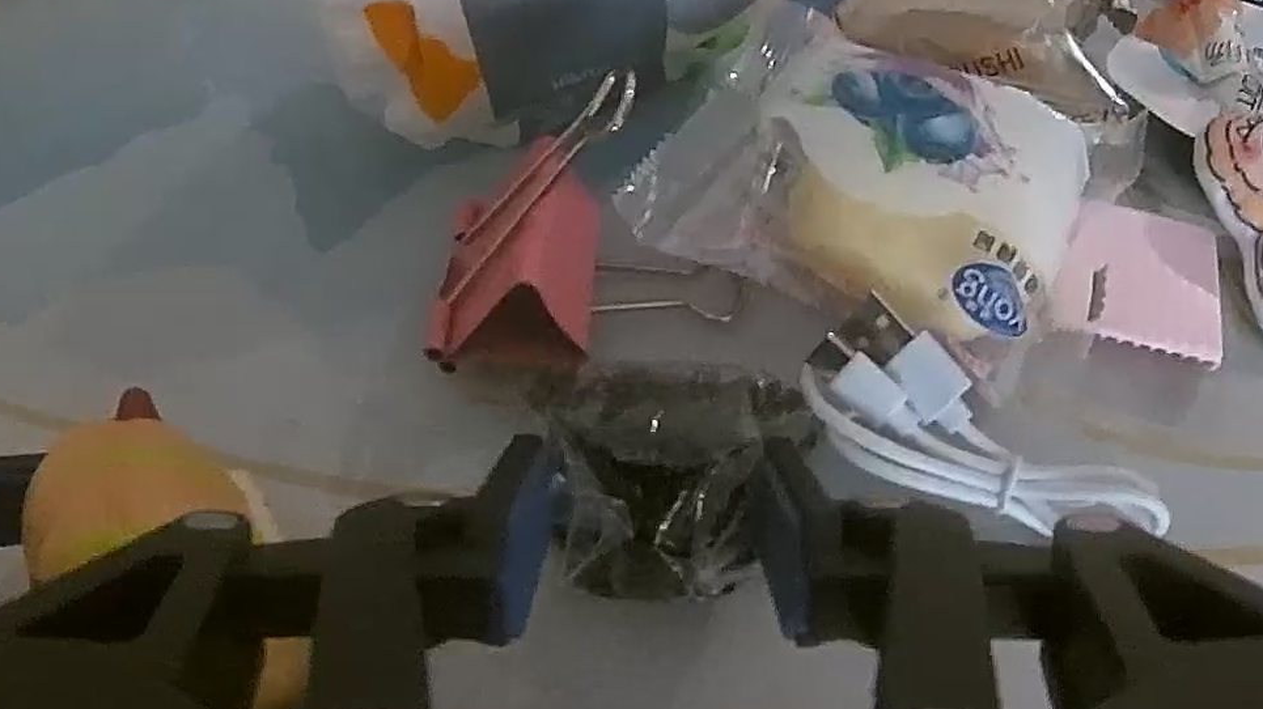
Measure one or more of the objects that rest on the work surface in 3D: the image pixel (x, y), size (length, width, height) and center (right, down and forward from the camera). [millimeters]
1. packaged bread: [953, 199], [66, 53, 46], [58, -26, 198] mm
2. pink binder clip: [516, 288], [61, 35, 28], [-22, -23, 212] mm

